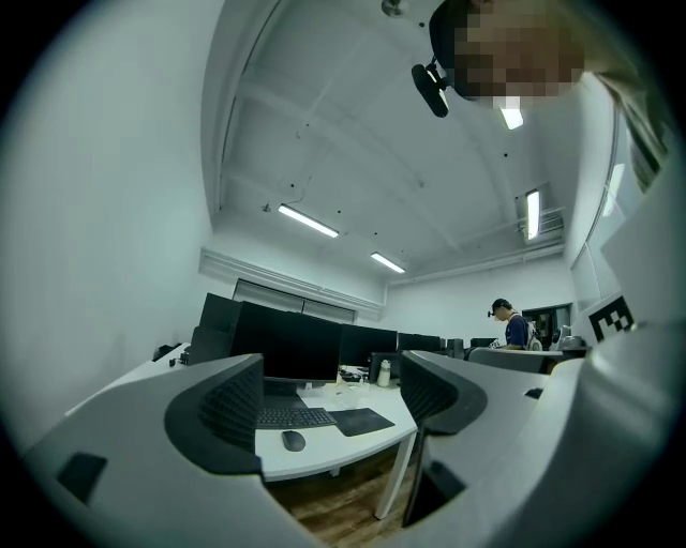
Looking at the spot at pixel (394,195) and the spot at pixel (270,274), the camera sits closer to the spot at pixel (394,195).
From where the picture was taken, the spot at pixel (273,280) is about 11 ft away.
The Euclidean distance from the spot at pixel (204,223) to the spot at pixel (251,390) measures 11 ft.
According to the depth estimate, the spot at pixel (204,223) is 7 ft from the camera.
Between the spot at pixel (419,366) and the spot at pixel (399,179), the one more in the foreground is the spot at pixel (419,366).
